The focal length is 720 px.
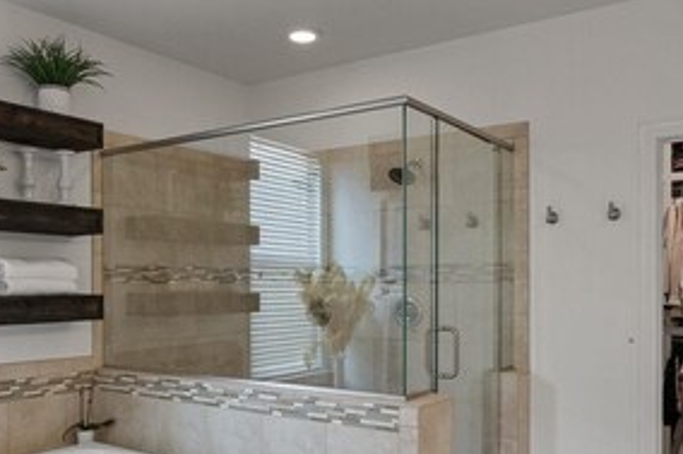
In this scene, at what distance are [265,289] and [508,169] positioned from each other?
1.42 m

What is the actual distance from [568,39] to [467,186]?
2.95ft

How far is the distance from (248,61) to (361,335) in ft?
6.52

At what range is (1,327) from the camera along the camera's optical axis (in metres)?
3.16

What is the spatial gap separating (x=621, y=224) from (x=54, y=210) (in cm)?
263

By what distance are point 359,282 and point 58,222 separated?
143 cm

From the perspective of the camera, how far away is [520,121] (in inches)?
148

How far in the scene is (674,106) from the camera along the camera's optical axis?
11.2 ft

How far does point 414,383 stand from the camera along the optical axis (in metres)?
2.86

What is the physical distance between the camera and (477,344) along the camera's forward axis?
344 centimetres

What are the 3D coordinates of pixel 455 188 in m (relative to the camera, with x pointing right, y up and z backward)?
(0.50, 0.16, -3.29)

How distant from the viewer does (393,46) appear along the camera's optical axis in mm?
4069

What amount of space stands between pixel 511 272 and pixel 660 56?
3.84 ft

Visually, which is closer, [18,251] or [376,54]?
[18,251]

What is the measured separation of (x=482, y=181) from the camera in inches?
141

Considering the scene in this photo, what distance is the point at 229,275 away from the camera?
11.2 feet

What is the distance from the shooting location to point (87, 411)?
3.52 m

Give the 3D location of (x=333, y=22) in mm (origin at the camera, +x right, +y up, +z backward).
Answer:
(-56, 995, -3680)

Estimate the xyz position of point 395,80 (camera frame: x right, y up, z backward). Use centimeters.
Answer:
(29, 81, -417)

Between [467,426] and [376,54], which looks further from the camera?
[376,54]
